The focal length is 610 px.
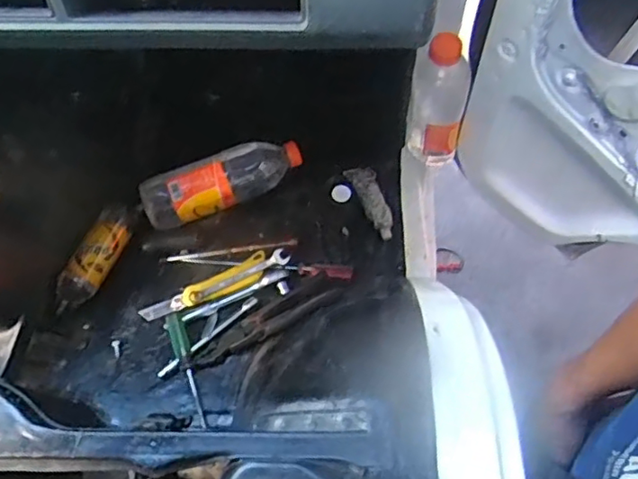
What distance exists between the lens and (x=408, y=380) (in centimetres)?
64.5

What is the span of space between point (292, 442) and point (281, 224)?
1.293 ft

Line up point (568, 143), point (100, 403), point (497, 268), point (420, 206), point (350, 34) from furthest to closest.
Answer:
1. point (497, 268)
2. point (420, 206)
3. point (100, 403)
4. point (568, 143)
5. point (350, 34)

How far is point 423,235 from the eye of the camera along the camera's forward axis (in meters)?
1.002

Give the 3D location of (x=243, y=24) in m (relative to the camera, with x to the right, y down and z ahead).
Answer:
(-0.049, -0.140, 0.396)

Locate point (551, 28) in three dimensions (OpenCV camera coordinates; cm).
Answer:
(23.9, -21.7, 62.3)

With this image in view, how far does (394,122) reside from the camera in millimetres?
979

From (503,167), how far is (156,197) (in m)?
0.508

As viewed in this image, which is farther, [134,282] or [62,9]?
[134,282]

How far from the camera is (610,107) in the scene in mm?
633

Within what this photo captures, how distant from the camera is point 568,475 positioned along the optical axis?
0.615 metres

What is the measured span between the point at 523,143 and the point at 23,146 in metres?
0.668

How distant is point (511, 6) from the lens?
0.645 m

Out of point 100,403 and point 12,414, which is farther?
point 100,403

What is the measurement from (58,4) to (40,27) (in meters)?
0.022

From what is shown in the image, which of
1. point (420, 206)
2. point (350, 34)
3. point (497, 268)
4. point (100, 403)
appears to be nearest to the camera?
point (350, 34)

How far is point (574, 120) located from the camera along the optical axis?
688 millimetres

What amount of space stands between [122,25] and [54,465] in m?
0.442

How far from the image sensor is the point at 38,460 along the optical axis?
606 millimetres

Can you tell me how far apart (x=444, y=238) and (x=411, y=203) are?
1.838ft

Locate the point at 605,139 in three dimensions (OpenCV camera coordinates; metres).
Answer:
(0.317, -0.111, 0.669)

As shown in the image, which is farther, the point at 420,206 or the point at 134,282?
the point at 420,206

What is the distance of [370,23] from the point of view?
0.389 m
